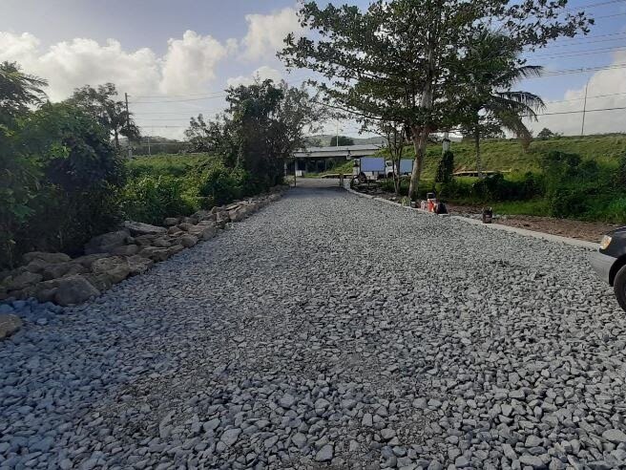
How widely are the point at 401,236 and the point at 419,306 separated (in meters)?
4.77

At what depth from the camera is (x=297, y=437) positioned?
91.5 inches

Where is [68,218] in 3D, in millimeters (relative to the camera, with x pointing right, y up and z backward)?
(-4415, 302, -6831)

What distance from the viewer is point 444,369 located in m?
3.00

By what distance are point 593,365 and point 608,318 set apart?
124 cm

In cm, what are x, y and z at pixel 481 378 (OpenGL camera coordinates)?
(135, -115, -284)

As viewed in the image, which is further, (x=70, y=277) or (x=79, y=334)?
(x=70, y=277)

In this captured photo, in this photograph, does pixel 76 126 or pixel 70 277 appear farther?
pixel 76 126

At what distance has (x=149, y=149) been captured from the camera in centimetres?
6150

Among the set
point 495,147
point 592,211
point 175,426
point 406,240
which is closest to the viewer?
point 175,426

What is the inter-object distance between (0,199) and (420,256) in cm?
639

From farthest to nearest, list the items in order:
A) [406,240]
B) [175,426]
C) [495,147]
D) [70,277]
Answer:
[495,147]
[406,240]
[70,277]
[175,426]

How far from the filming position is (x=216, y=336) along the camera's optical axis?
12.4 feet

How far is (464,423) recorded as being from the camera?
7.76 feet

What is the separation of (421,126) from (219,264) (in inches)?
498

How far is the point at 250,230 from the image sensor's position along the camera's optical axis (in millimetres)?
10338

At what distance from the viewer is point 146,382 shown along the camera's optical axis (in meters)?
3.04

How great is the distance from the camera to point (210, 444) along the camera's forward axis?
7.55ft

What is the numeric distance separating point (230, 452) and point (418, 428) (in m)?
1.19

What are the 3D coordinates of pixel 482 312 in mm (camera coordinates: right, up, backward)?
(1967, -901, -4119)

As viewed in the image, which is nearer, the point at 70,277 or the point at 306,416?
the point at 306,416

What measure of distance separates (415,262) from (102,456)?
5.25m

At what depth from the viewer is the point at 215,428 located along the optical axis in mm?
2439
